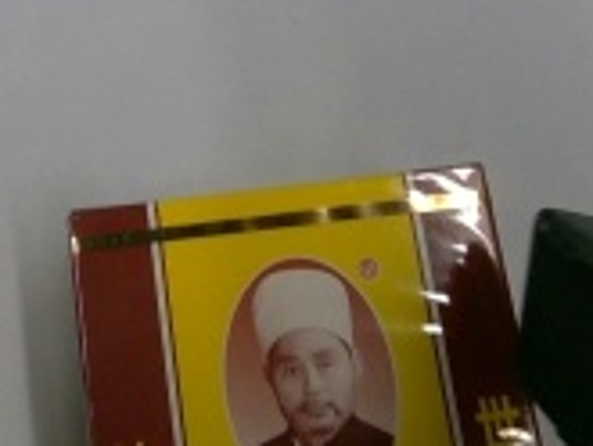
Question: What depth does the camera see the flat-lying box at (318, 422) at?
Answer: about 10.4 centimetres

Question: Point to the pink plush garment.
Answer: pink plush garment not found

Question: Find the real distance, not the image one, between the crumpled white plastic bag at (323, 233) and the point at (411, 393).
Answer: not in this picture

